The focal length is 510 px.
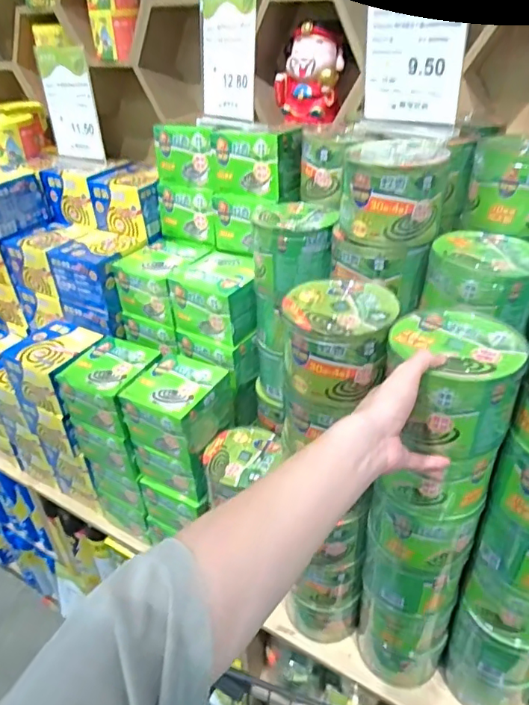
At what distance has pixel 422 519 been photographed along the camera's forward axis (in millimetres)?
618

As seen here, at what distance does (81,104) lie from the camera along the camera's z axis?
3.286 ft

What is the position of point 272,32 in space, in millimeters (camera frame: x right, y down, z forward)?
(16, -652, 1030)

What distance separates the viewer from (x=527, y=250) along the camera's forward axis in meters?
0.641

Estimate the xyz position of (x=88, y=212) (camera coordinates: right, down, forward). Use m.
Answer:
(-0.372, -0.296, 1.068)

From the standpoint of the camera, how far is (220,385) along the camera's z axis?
0.851 metres

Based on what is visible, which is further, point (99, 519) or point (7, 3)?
point (7, 3)

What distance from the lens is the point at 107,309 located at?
0.992 metres

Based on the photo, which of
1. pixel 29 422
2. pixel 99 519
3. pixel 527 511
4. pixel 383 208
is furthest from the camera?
pixel 99 519

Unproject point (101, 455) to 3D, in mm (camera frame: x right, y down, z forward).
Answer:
(-314, 198, 972)

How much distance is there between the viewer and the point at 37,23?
4.332ft

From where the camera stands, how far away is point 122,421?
34.24 inches

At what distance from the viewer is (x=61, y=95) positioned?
102.5cm

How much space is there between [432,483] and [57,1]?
1.377 metres

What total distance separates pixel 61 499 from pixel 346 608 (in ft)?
2.351

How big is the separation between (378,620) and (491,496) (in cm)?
32.7

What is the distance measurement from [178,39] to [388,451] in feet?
3.899

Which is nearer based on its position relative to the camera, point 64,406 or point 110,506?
point 64,406

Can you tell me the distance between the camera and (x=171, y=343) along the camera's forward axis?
0.971 metres

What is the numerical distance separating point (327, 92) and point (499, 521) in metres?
0.861

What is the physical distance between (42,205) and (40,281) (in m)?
0.188

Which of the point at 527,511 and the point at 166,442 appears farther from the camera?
the point at 166,442

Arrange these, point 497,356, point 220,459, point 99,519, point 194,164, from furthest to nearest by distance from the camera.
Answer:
point 99,519 → point 194,164 → point 220,459 → point 497,356
